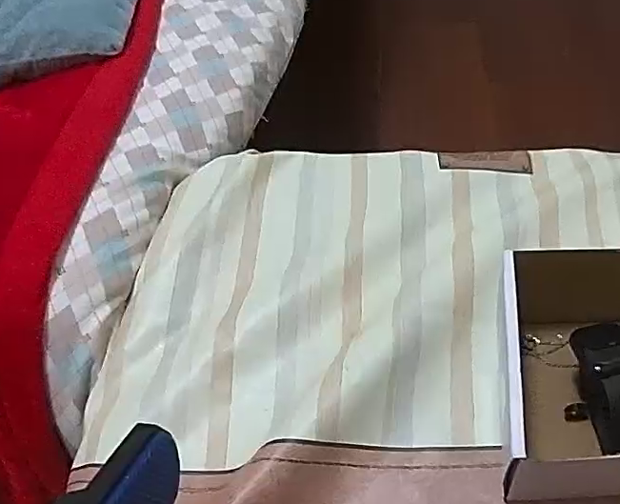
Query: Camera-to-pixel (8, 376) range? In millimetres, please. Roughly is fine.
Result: 380
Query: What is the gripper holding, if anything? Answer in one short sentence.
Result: The gripper does not appear to be holding anything.
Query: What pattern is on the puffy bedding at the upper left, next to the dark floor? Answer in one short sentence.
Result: It has a checked pattern in white, greyish and pale blue.
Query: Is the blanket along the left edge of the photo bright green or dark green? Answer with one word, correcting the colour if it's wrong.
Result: Red
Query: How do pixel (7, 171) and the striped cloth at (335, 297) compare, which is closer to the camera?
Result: striped cloth at (335, 297)
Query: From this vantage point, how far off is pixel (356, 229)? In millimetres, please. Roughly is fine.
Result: 419
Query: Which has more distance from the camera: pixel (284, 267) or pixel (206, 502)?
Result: pixel (284, 267)
